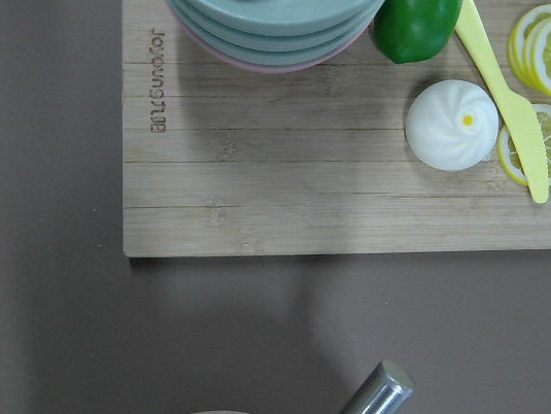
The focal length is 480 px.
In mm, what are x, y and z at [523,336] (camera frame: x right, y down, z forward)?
(180, 94, 348)

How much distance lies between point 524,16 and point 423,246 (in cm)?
17.7

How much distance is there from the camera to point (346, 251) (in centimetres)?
33.0

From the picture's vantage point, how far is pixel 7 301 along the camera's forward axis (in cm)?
33.3

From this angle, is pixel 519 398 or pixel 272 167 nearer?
pixel 272 167

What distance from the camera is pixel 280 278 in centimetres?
34.1

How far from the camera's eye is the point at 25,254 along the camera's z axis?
33.4 cm

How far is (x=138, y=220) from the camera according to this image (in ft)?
1.057

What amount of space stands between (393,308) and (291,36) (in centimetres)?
20.8

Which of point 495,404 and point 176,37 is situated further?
point 495,404

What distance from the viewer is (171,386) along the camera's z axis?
13.30 inches

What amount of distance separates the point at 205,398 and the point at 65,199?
0.561 feet

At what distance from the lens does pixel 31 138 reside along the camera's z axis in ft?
1.096

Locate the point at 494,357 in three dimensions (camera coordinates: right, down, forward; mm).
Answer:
(159, 109, 347)

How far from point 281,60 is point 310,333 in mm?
192

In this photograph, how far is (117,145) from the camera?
13.21 inches

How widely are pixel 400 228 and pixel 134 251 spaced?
182 millimetres

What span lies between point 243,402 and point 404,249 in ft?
0.511

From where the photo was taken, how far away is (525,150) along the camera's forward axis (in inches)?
12.94

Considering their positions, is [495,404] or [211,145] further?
[495,404]

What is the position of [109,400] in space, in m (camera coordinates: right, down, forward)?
(-0.116, 0.135, 0.336)
